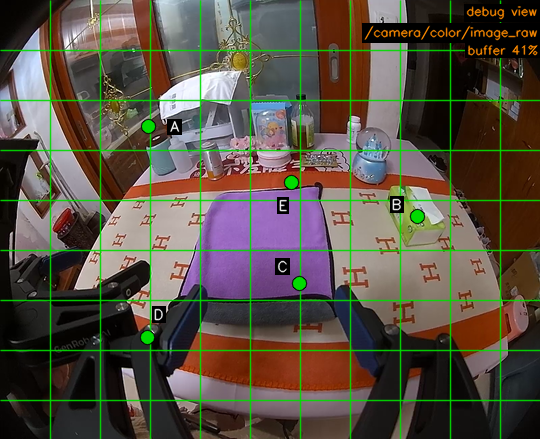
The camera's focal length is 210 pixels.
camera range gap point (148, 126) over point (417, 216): 0.475 metres
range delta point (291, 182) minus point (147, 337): 0.484 metres
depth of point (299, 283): 0.358 metres
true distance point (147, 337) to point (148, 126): 1.114 metres
